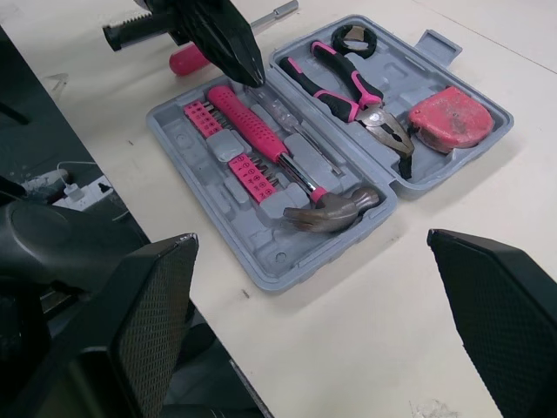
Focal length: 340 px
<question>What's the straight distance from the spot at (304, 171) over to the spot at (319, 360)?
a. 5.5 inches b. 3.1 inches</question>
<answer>a</answer>
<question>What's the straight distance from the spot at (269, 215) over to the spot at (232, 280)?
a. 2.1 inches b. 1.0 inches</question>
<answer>a</answer>
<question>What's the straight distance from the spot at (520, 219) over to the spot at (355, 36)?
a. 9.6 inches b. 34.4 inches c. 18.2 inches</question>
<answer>a</answer>
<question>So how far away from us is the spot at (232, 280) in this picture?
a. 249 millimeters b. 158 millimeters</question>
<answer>a</answer>
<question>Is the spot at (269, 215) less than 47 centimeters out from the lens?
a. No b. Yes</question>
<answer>b</answer>
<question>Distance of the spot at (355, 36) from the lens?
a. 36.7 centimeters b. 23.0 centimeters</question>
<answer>a</answer>
